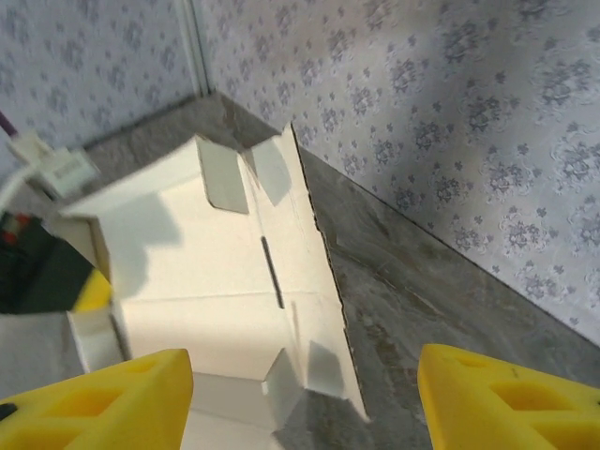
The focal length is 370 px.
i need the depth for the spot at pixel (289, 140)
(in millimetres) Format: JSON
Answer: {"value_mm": 158}
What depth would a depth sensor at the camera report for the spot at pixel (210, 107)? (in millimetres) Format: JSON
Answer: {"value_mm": 821}
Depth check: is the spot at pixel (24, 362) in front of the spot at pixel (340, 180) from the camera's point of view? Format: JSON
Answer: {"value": true}
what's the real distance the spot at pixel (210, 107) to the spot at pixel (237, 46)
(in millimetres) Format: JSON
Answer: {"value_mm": 161}
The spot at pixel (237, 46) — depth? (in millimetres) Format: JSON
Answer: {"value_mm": 708}
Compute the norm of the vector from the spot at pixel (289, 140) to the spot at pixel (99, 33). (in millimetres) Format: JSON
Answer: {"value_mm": 683}
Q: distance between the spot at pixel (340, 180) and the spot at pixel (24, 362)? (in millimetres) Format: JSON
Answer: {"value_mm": 545}
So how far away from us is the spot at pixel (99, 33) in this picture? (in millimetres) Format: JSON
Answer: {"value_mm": 651}
